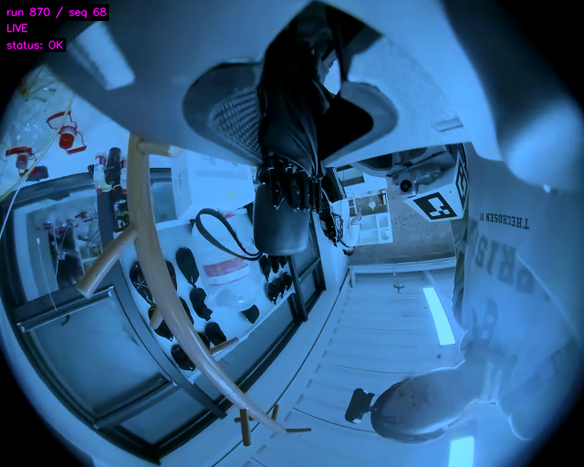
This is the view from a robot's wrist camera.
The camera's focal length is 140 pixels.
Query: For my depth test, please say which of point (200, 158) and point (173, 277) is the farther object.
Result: Point (173, 277).
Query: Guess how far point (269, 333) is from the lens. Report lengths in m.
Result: 1.50 m.
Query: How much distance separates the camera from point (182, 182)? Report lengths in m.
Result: 0.42 m.
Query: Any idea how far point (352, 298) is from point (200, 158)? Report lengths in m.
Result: 3.15 m.
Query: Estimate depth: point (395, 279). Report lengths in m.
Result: 2.64 m.
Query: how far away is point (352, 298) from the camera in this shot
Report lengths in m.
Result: 2.58 m.
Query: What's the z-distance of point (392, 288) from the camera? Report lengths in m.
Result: 2.39 m.
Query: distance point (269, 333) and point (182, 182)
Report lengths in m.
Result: 1.80 m.
